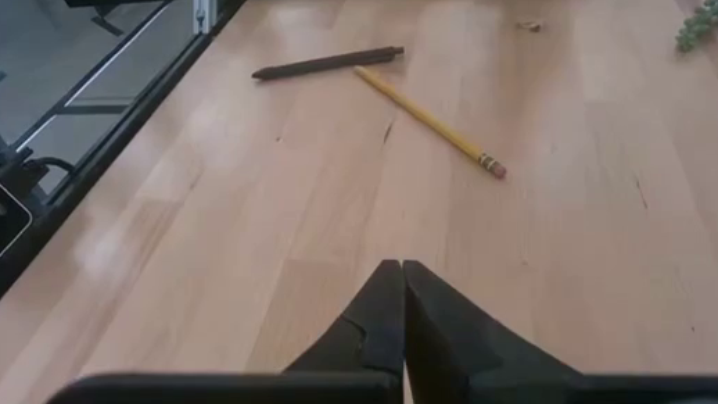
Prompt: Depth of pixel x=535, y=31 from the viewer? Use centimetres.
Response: approximately 42.0 cm

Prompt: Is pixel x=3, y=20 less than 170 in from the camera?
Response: yes

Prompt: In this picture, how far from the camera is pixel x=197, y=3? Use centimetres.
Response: approximately 52.1 cm

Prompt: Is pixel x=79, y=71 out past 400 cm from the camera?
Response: no

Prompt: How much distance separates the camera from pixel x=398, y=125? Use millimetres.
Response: approximately 352 mm

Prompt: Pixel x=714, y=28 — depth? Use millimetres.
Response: approximately 377 mm

